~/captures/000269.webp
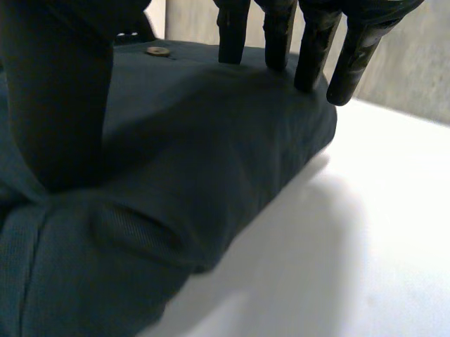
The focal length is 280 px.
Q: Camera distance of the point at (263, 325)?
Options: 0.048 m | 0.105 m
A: 0.105 m
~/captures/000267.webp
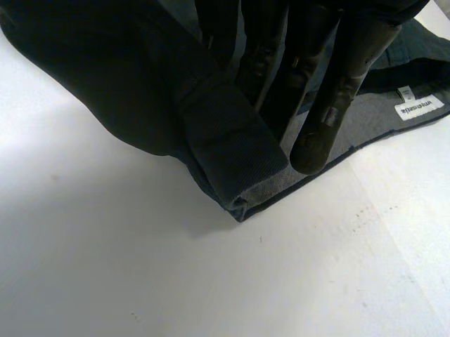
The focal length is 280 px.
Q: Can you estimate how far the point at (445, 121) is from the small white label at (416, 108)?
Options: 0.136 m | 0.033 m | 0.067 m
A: 0.067 m
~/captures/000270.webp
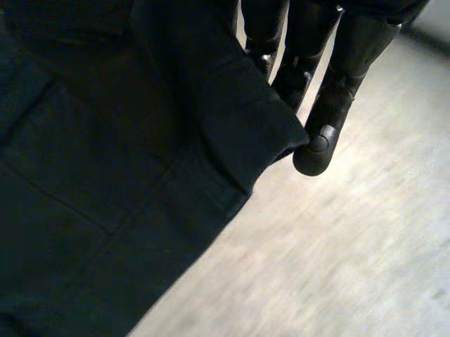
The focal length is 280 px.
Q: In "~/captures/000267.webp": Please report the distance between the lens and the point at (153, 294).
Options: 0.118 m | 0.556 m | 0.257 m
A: 0.118 m
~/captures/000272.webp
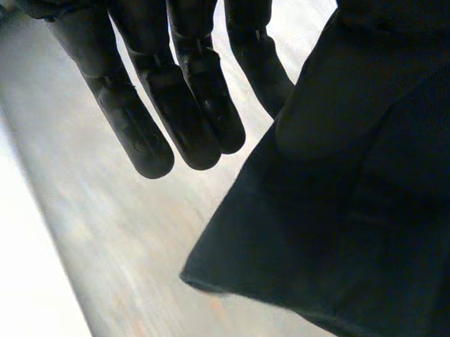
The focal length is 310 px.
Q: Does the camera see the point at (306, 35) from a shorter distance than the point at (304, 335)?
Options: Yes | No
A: No
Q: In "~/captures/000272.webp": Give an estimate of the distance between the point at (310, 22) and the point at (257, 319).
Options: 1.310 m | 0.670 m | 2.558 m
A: 0.670 m
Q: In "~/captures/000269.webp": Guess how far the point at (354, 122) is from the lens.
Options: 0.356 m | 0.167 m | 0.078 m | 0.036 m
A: 0.356 m
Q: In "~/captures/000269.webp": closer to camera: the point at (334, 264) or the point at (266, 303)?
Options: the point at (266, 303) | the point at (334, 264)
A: the point at (266, 303)
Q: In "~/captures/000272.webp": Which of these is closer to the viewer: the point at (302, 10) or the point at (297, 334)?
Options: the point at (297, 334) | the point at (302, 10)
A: the point at (297, 334)
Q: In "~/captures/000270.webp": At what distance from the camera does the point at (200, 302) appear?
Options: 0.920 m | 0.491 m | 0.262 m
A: 0.491 m
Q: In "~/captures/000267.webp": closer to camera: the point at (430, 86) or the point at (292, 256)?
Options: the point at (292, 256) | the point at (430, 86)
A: the point at (292, 256)
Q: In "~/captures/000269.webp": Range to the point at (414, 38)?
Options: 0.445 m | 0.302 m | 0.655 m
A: 0.445 m
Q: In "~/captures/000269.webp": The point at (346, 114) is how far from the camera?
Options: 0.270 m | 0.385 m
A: 0.385 m
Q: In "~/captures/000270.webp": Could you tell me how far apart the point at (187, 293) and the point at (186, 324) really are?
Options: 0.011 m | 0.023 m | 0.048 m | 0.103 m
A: 0.048 m
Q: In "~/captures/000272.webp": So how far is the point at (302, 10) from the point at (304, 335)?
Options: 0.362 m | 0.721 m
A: 0.721 m
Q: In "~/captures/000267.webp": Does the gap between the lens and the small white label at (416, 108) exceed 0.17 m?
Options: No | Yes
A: Yes
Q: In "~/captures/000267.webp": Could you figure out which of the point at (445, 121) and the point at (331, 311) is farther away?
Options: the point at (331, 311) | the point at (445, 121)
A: the point at (445, 121)
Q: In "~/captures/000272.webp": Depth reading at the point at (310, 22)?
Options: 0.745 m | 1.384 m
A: 0.745 m
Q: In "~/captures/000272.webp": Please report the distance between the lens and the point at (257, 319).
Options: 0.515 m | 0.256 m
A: 0.515 m
